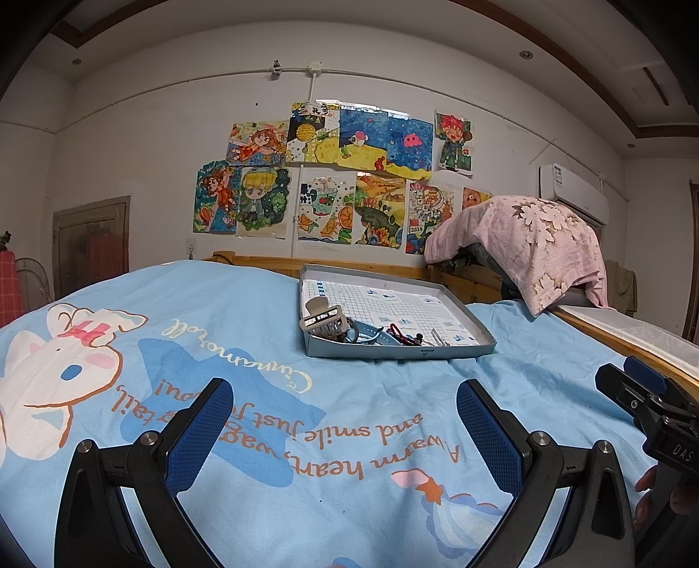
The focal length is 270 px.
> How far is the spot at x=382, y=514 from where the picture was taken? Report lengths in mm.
Somewhere near 144 mm.
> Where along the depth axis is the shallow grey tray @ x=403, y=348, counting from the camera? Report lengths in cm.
It's 39.7 cm away.
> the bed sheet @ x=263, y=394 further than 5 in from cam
yep
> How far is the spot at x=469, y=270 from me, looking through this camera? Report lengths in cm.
That's 104.6 cm.
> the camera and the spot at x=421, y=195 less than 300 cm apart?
yep
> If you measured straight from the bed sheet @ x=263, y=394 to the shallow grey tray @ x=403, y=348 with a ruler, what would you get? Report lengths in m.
That's roughly 0.220 m.
